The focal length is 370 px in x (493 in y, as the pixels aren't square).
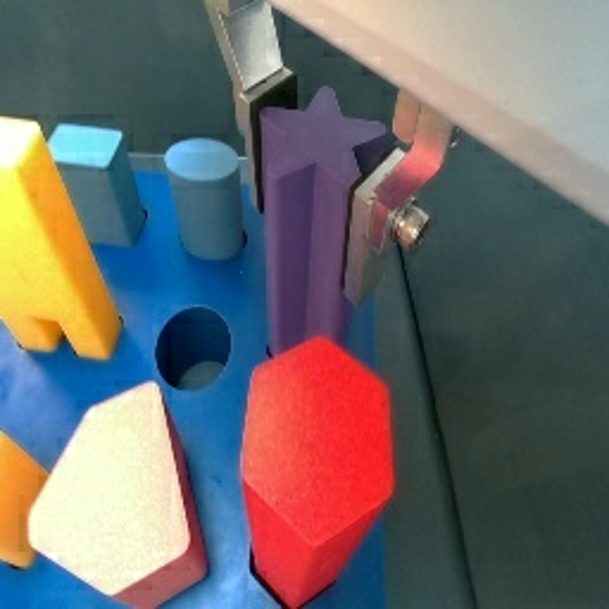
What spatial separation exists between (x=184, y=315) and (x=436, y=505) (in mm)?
183

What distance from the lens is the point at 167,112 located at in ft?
1.171

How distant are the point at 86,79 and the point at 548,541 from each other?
1.424ft

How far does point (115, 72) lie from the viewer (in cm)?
33.7

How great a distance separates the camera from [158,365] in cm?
21.2

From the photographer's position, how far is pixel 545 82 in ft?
0.198

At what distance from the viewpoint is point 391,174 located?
4.26 inches

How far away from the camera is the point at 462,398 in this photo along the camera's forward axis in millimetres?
244

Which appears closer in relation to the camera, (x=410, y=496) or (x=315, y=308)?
(x=315, y=308)

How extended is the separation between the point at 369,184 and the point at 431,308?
0.633ft

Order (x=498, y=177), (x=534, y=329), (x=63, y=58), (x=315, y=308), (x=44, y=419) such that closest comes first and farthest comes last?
(x=315, y=308)
(x=44, y=419)
(x=534, y=329)
(x=498, y=177)
(x=63, y=58)

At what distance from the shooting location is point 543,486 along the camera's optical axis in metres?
0.197

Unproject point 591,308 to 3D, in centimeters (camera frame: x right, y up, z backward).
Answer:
(16.4, -0.2, -20.5)

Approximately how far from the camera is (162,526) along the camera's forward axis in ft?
0.408

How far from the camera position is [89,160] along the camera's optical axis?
8.29 inches

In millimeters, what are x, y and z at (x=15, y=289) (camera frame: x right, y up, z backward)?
(-132, 5, -172)

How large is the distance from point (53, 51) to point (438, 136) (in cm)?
36.9

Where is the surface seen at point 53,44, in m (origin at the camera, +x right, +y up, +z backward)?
(-0.215, 0.172, -0.324)

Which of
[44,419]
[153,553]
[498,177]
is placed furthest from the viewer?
[498,177]

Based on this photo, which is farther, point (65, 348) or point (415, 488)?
point (415, 488)

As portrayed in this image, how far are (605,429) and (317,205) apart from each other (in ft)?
0.576

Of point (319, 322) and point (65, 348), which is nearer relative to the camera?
point (319, 322)
